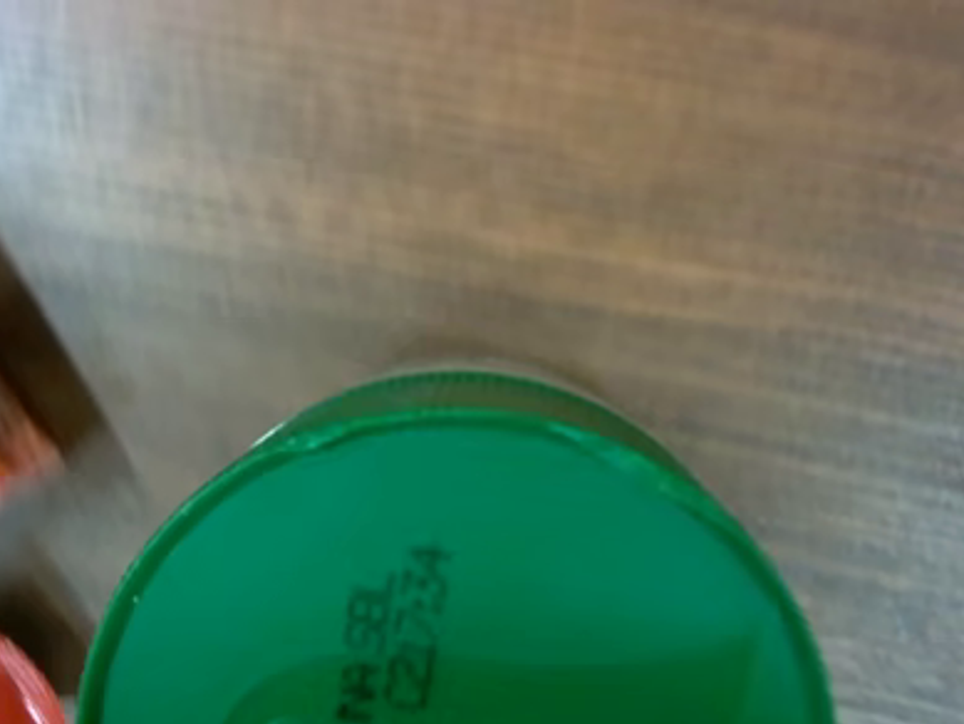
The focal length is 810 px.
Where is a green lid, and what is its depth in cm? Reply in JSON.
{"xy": [459, 670], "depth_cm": 6.5}
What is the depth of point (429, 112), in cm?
14.0
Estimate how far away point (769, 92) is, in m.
0.138
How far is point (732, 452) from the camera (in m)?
0.147
